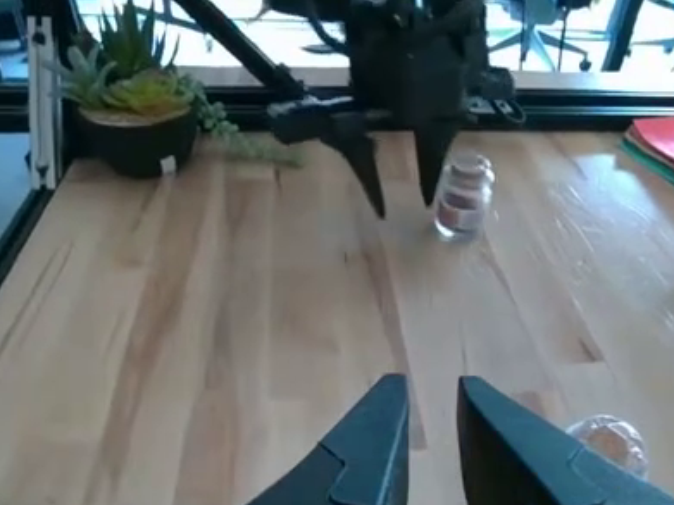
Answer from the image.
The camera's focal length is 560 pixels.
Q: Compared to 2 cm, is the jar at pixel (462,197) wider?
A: Yes.
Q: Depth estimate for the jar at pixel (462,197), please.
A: 43.9 cm.
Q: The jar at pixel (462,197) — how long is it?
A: 6.9 cm.
